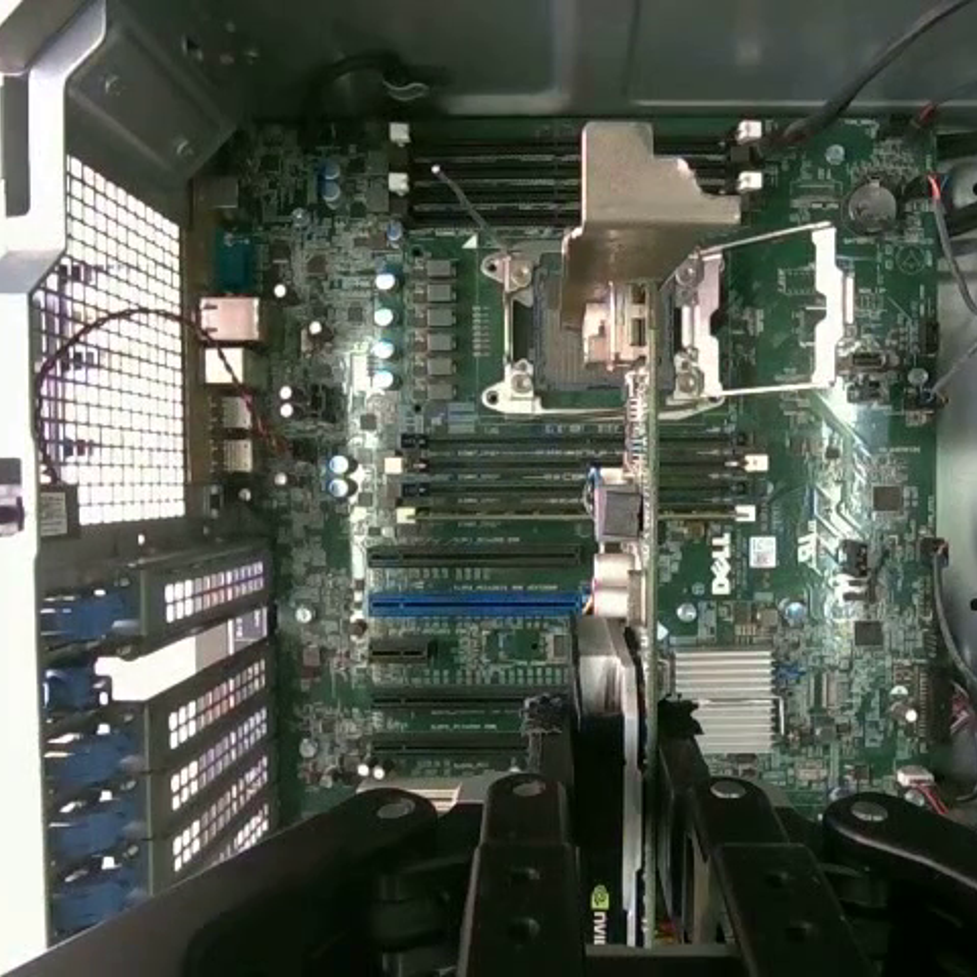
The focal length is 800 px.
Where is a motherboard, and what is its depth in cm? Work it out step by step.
Location: (442, 446)
Edge pixels: (229, 471), (933, 463)
Apparent size = √((933 − 229)² + (471 − 463)²) = 704 px
True size ≈ 29.8 cm
Distance = focal length × true size / apparent size = 800 × 29.8 / 704 = 33.9 cm
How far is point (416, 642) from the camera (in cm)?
34.2
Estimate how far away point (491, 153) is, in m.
0.339
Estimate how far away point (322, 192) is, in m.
0.338
